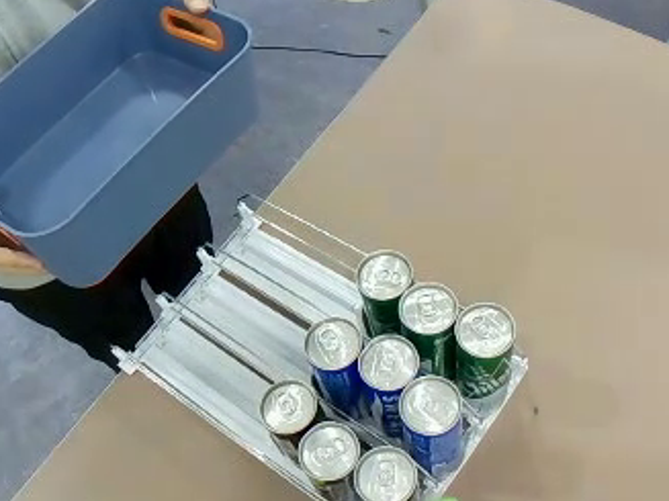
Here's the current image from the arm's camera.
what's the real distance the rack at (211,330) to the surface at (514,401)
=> 34.0 cm
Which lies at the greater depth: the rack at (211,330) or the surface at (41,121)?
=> The rack at (211,330)
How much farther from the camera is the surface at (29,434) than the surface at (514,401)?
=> 103.3 cm
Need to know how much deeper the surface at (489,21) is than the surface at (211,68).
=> 29.8 cm
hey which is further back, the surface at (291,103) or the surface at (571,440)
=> The surface at (291,103)
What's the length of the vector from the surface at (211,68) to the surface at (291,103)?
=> 157.5 cm
